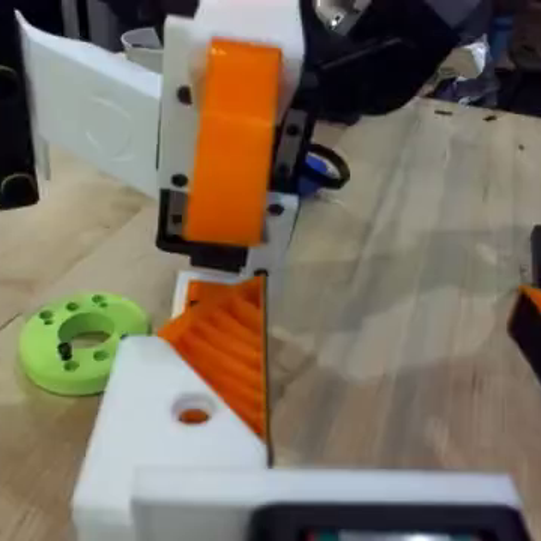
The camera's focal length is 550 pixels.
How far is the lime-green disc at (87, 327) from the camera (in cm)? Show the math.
True size ≈ 8.6 cm
Edges: (38, 386), (115, 295)
Apparent size = √((115 - 38)² + (386 - 295)²) = 119 px
Distance from the camera = focal length × true size / apparent size = 550 × 8.6 / 119 = 39.7 cm
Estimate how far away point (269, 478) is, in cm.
10.5
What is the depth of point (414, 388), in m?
0.387
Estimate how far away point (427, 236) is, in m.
0.555
